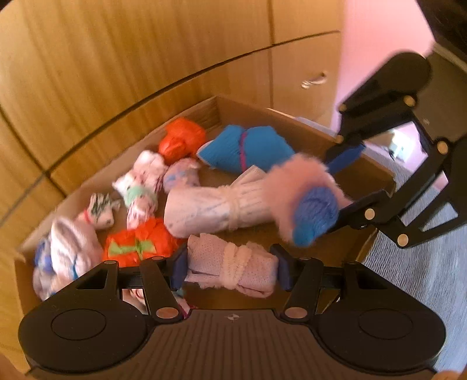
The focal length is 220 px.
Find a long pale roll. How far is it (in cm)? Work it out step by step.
Position in the image: (216, 207)
Opposite edges: (164, 213), (262, 194)
Size in pixels = √((262 − 164)² + (213 − 194)²) = 100 px
True size ≈ 7.1 cm
Depth = focal length × true size / size in pixels = 220 × 7.1 / 100 = 15.6 cm
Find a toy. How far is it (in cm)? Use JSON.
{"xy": [306, 199], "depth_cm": 12.2}
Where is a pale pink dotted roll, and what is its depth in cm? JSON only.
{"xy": [233, 270], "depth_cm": 12.3}
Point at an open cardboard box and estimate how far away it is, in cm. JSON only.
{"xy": [245, 106], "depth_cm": 22.5}
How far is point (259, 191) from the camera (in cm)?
15.7
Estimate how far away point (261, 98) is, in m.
0.327
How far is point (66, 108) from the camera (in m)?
0.138
